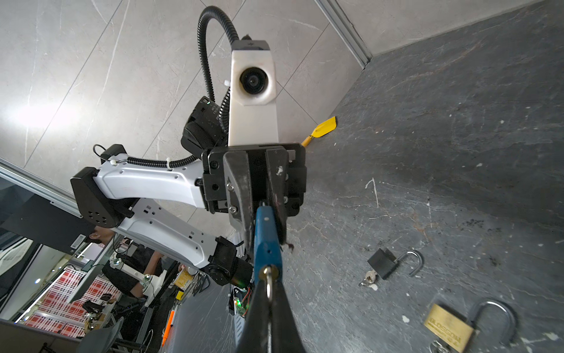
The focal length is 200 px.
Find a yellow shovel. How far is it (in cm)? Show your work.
Position in the image: (325, 127)
Endpoints: (304, 140), (336, 121)
Size in the image = √((336 − 304)² + (140 − 121)²) = 37 px
Actual size ≈ 12.3 cm
Distance from the camera = focal length × actual size ÷ size in the image = 200 × 12.3 ÷ 37 = 66.5 cm
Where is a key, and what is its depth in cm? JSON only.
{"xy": [267, 273], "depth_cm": 8.9}
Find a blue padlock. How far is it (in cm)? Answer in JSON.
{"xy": [266, 242], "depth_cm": 9.7}
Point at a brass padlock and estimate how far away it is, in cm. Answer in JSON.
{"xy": [448, 331], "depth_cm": 20.6}
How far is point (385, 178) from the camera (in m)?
0.38
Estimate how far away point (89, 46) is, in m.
0.57
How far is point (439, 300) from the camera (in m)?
0.23
